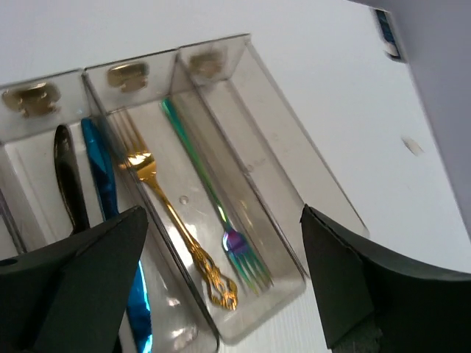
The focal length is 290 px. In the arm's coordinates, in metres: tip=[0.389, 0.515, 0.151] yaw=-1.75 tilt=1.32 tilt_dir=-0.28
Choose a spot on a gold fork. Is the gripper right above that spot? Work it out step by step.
Gold fork: pixel (176, 220)
Going straight down, the gripper lands at: (180, 252)
Gap right in the picture ≈ -0.006 m
Gap up in the picture ≈ 0.027 m
Picture right, in the arm's axes = (cos(yaw), sin(yaw)) = (cos(-1.75), sin(-1.75)) = (-0.178, -0.984)
Picture up, in the arm's axes = (-sin(yaw), cos(yaw)) = (0.984, -0.178)
Move = gap right * picture right + gap up * picture up = -0.006 * (-0.178, -0.984) + 0.027 * (0.984, -0.178) = (0.028, 0.001) m
Target = tip + move = (0.389, 0.515) + (0.028, 0.001) = (0.417, 0.516) m
Distance to move = sqrt(0.028^2 + 0.001^2) = 0.028 m
Lined up (within 0.02 m)? 0.028 >= 0.02, so no
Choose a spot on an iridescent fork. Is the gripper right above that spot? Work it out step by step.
Iridescent fork: pixel (213, 195)
Going straight down, the gripper lands at: (180, 252)
Gap right in the picture ≈ 0.028 m
Gap up in the picture ≈ 0.058 m
Picture right, in the arm's axes = (cos(yaw), sin(yaw)) = (cos(-1.75), sin(-1.75)) = (-0.178, -0.984)
Picture up, in the arm's axes = (-sin(yaw), cos(yaw)) = (0.984, -0.178)
Move = gap right * picture right + gap up * picture up = 0.028 * (-0.178, -0.984) + 0.058 * (0.984, -0.178) = (0.052, -0.038) m
Target = tip + move = (0.389, 0.515) + (0.052, -0.038) = (0.441, 0.477) m
Distance to move = sqrt(0.052^2 + (-0.038)^2) = 0.064 m
Lined up (within 0.02 m)? 0.064 >= 0.02, so no
